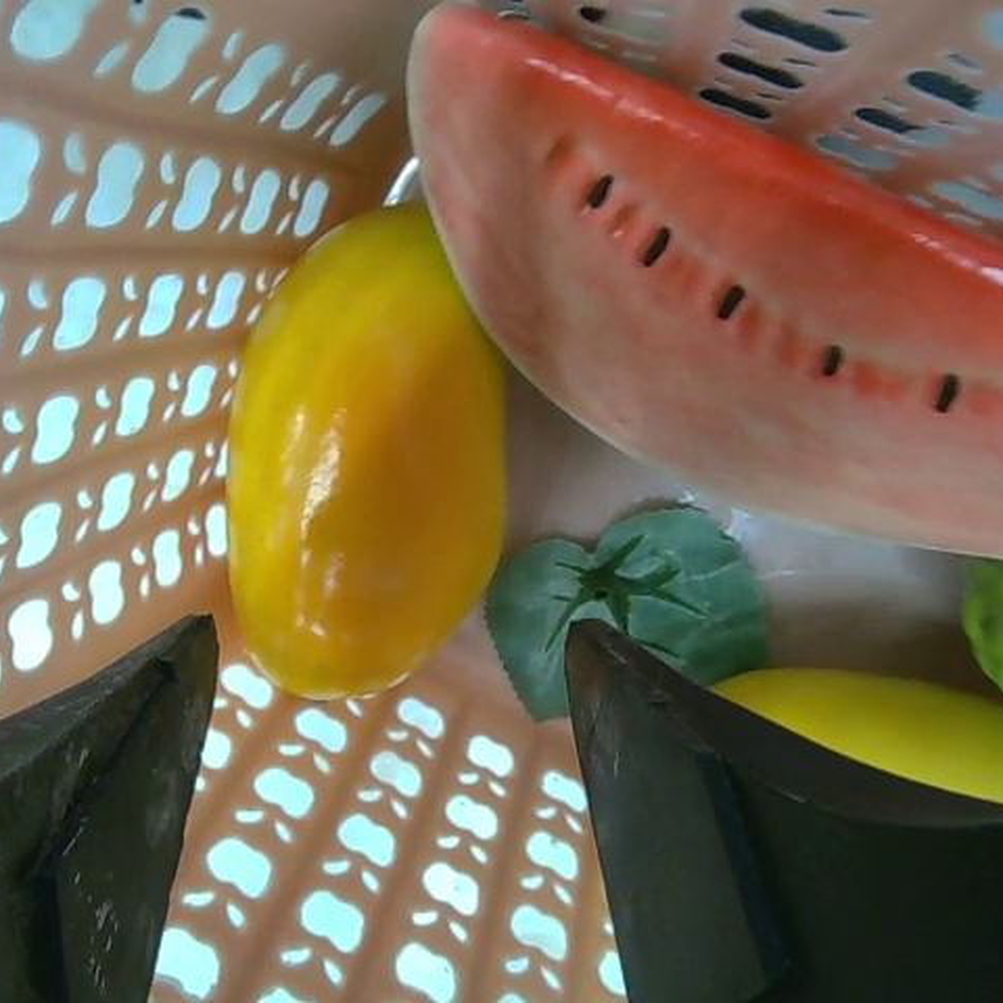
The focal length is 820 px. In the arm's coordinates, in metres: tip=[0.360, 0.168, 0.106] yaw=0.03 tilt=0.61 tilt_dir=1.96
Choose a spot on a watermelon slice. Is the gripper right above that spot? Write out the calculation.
Watermelon slice: at (778, 333)
Spot straight below the gripper: (433, 553)
Offset right in the image ≈ 0.061 m
Offset up in the image ≈ 0.052 m
Image right, in the arm's axes = (cos(yaw), sin(yaw)) = (cos(0.03), sin(0.03)) = (1.000, 0.030)
Image up, in the arm's axes = (-sin(yaw), cos(yaw)) = (-0.030, 1.000)
Move = offset right * image right + offset up * image up = 0.061 * (1.000, 0.030) + 0.052 * (-0.030, 1.000) = (0.059, 0.054) m
Goal = tip + move = (0.360, 0.168) + (0.059, 0.054) = (0.419, 0.222) m
Distance to move = sqrt(0.059^2 + 0.054^2) = 0.080 m
Lined up (within 0.02 m)? 0.080 >= 0.02, so no
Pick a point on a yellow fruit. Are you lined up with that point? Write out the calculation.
Yellow fruit: at (368, 408)
Spot straight below the gripper: (433, 553)
Offset right in the image ≈ -0.013 m
Offset up in the image ≈ 0.033 m
Image right, in the arm's axes = (cos(yaw), sin(yaw)) = (cos(0.03), sin(0.03)) = (1.000, 0.030)
Image up, in the arm's axes = (-sin(yaw), cos(yaw)) = (-0.030, 1.000)
Move = offset right * image right + offset up * image up = -0.013 * (1.000, 0.030) + 0.033 * (-0.030, 1.000) = (-0.014, 0.033) m
Goal = tip + move = (0.360, 0.168) + (-0.014, 0.033) = (0.346, 0.201) m
Distance to move = sqrt((-0.014)^2 + 0.033^2) = 0.036 m
Lined up (within 0.02 m)? 0.036 >= 0.02, so no
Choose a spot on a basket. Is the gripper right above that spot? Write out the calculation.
Basket: at (30, 214)
Spot straight below the gripper: (433, 553)
Offset right in the image ≈ -0.048 m
Offset up in the image ≈ 0.068 m
Image right, in the arm's axes = (cos(yaw), sin(yaw)) = (cos(0.03), sin(0.03)) = (1.000, 0.030)
Image up, in the arm's axes = (-sin(yaw), cos(yaw)) = (-0.030, 1.000)
Move = offset right * image right + offset up * image up = -0.048 * (1.000, 0.030) + 0.068 * (-0.030, 1.000) = (-0.050, 0.067) m
Goal = tip + move = (0.360, 0.168) + (-0.050, 0.067) = (0.310, 0.235) m
Distance to move = sqrt((-0.050)^2 + 0.067^2) = 0.084 m
Lined up (within 0.02 m)? 0.084 >= 0.02, so no
